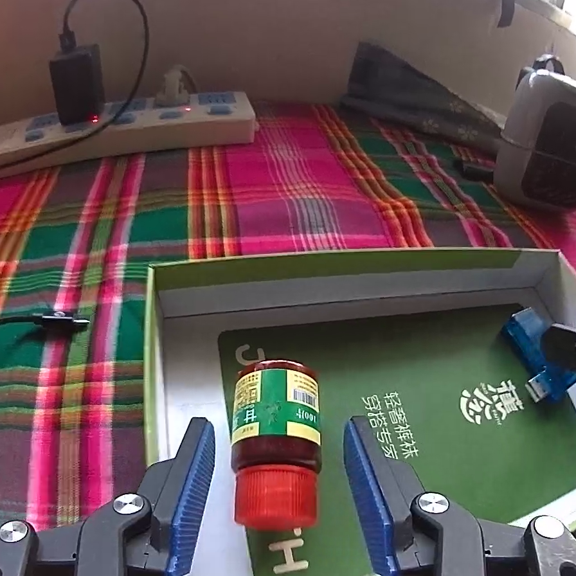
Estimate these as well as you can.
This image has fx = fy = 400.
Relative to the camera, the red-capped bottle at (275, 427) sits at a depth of 12.5 cm.
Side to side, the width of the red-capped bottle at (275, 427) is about 2.9 cm.
